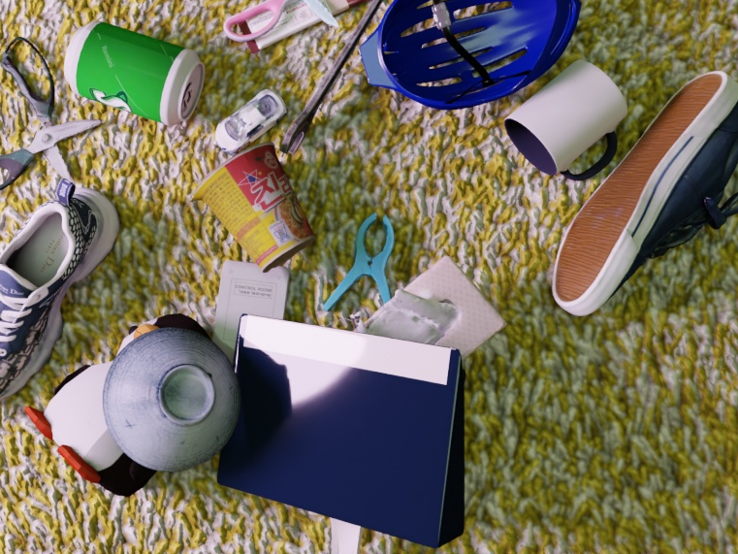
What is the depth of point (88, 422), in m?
0.852
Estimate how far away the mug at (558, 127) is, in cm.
94.1
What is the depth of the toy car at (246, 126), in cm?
99.9
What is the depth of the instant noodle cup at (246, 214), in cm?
94.2
